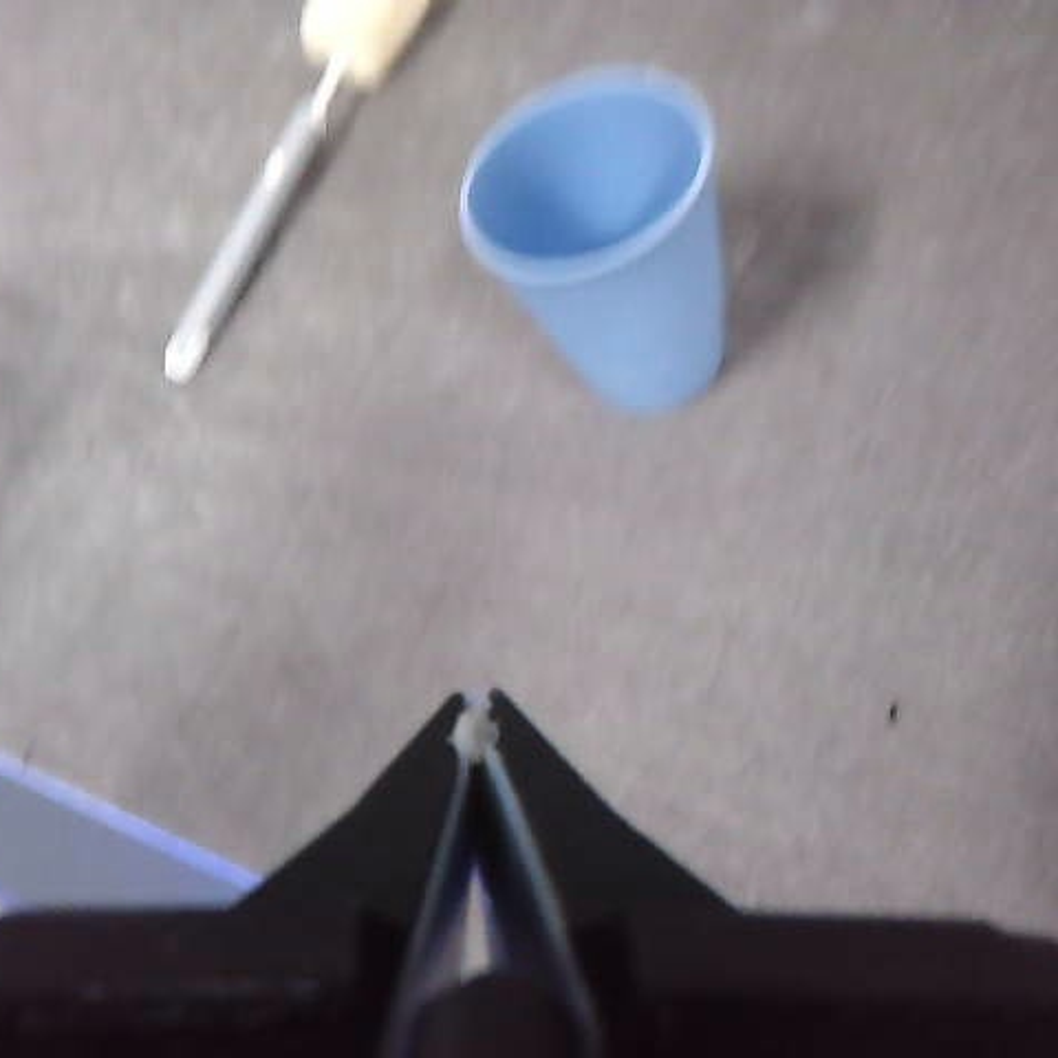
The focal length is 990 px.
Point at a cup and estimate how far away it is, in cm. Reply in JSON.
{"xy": [589, 186], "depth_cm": 36.1}
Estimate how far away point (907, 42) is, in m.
0.422
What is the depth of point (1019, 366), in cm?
34.6
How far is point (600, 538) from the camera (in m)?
0.379
